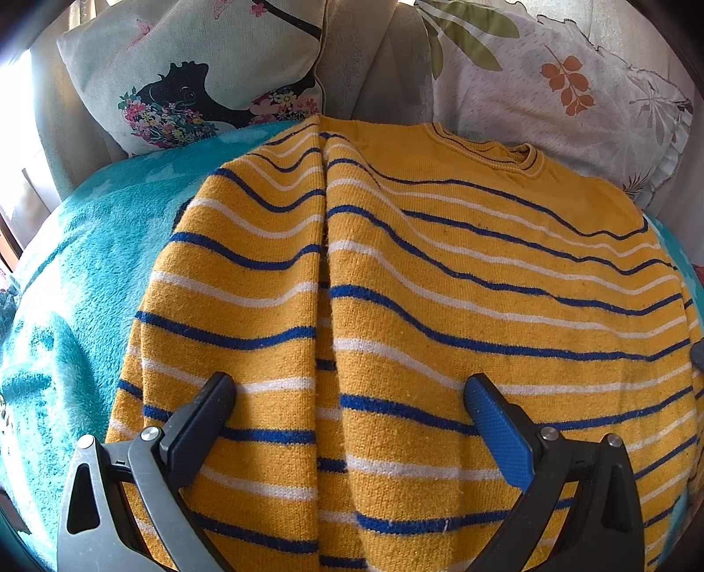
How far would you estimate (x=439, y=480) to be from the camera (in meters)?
0.071

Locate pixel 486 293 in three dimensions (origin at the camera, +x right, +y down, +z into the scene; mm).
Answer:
(73, -1, 133)

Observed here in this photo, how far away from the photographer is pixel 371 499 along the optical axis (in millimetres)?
64

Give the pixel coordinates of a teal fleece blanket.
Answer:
[88,264]

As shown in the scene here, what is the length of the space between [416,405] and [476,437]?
0.124 ft

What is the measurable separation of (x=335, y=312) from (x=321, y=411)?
3.8 centimetres

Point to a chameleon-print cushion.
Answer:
(189, 75)

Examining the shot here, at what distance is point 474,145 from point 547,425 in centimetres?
27.8

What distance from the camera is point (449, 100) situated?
0.791 ft

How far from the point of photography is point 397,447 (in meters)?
0.071

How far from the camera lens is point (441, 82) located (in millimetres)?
221

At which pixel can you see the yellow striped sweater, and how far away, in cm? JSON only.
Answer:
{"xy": [440, 273], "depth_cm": 13.3}

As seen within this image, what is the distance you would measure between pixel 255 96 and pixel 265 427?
30.3 centimetres

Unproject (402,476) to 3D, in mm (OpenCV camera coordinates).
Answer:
(15, 54, 66)

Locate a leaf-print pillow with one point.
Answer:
(550, 88)

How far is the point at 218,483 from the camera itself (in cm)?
6.8

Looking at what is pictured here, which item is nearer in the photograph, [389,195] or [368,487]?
[368,487]

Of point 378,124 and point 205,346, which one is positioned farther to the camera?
point 378,124

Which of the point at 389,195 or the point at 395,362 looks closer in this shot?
the point at 395,362

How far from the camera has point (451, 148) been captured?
231 millimetres

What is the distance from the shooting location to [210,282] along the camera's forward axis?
0.366 ft
